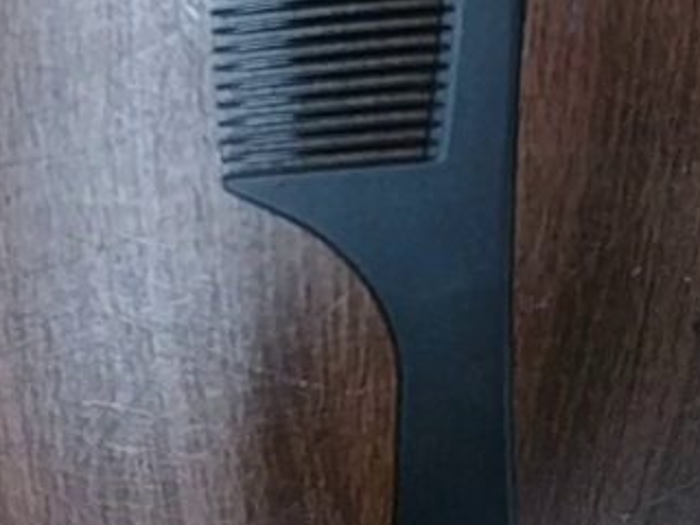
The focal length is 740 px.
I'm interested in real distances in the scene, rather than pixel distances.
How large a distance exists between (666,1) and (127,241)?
0.217 ft

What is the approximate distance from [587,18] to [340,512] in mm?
67

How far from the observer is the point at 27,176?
0.082m

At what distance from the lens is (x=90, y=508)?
9.6 centimetres

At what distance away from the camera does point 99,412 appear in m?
0.091

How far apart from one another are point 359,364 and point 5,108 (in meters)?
0.051

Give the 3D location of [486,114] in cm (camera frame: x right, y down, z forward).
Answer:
(1.5, -1.6, 7.7)

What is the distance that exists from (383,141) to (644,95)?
29mm

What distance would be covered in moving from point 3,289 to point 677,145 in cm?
8.2

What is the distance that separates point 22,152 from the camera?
0.081 m

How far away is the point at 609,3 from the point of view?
0.073m

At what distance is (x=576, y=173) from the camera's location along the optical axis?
3.09 inches

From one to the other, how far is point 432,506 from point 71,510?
5.0cm

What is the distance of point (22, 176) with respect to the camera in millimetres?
82

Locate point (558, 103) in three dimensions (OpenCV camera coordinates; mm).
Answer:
(22, -17, 76)

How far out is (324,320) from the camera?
0.085 metres

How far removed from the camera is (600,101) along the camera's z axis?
0.076 m

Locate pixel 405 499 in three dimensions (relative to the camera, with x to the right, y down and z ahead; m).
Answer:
(0.007, 0.030, 0.092)
